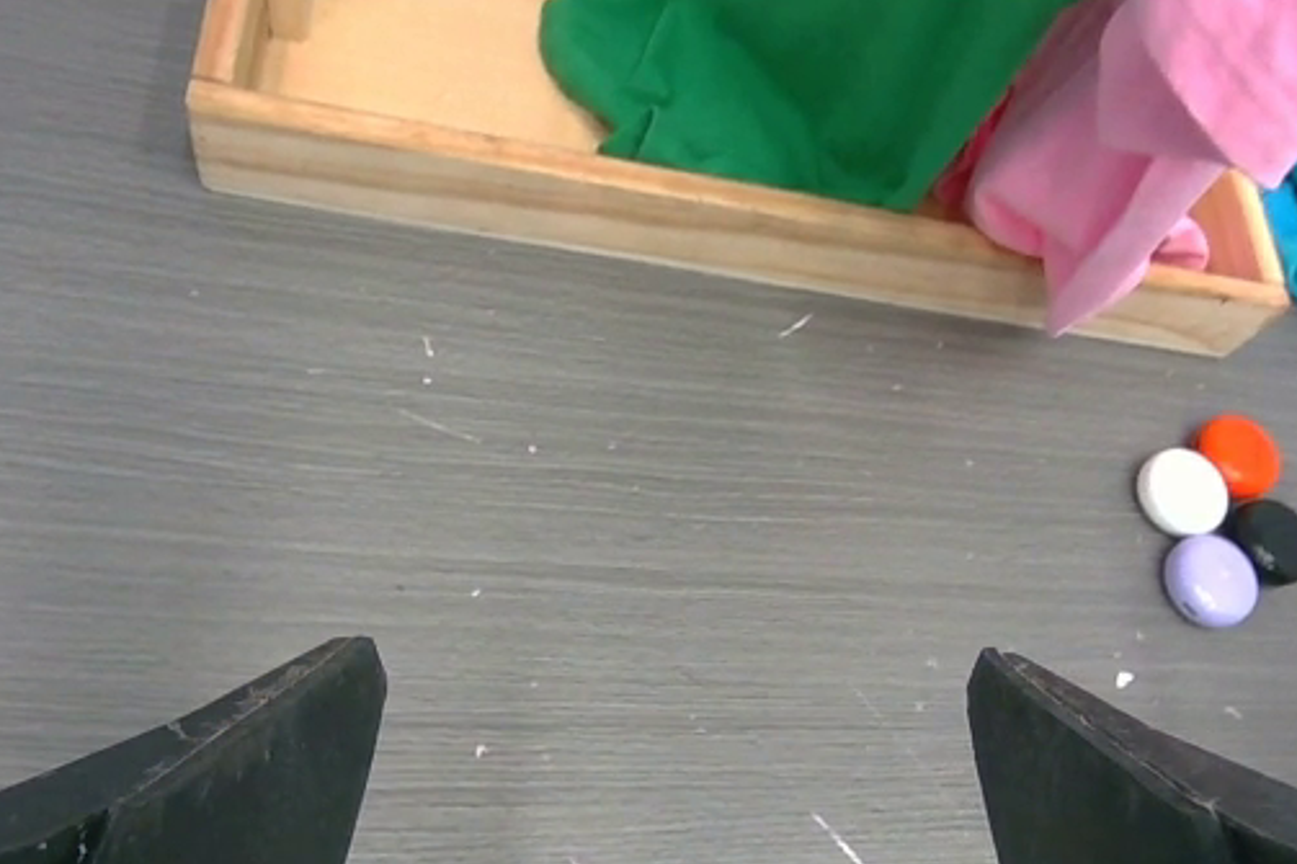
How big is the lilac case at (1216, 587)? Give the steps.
True size ≈ 5.1 cm
Endpoints: (1174, 545), (1247, 618)
Size in pixels = √((1247 - 1174)² + (618 - 545)²) = 103 px
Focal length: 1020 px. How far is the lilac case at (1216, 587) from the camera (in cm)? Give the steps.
Depth = focal length × true size / size in pixels = 1020 × 5.1 / 103 = 50.5 cm
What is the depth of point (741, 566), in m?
0.46
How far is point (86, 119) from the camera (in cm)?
44.8
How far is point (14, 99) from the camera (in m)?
0.44
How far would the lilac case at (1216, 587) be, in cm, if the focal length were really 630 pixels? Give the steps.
Depth = focal length × true size / size in pixels = 630 × 5.1 / 103 = 31.2 cm
